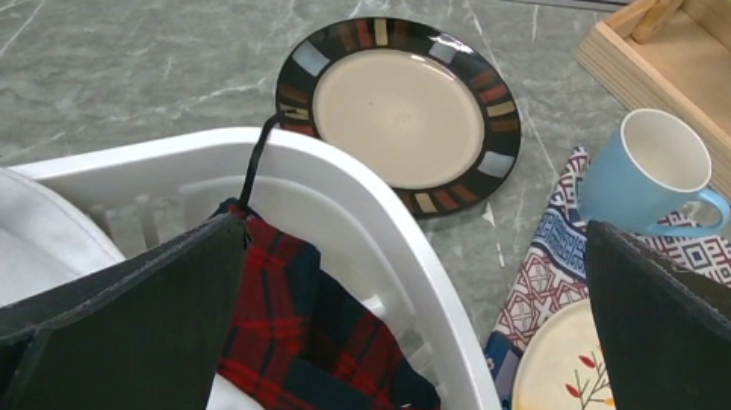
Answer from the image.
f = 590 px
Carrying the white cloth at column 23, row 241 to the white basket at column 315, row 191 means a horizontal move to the right in the frame.
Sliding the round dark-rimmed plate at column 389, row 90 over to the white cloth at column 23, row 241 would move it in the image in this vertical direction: down.
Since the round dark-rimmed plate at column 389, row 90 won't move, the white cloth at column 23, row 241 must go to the right in the image to meet it.
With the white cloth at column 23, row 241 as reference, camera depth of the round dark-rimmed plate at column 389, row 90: farther.
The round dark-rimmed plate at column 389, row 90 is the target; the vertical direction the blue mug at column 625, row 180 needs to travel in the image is up.
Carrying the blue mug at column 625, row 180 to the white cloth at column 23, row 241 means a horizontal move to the left in the frame.
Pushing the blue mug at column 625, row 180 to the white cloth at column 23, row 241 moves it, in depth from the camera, closer
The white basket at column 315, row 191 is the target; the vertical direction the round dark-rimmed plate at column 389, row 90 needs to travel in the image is down.
